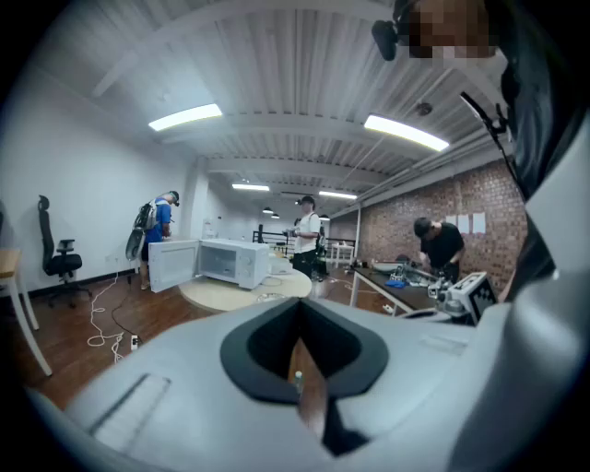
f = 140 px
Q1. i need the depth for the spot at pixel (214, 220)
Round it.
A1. 429 cm

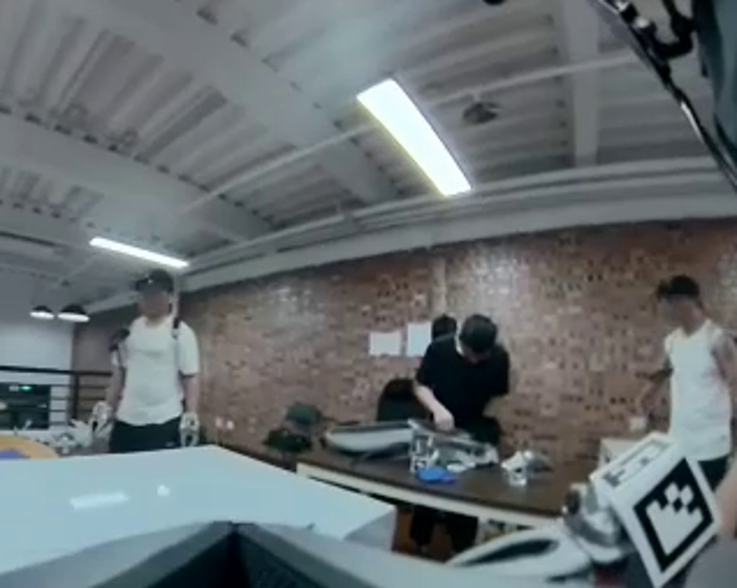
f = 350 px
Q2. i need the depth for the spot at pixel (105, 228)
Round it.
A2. 371 cm

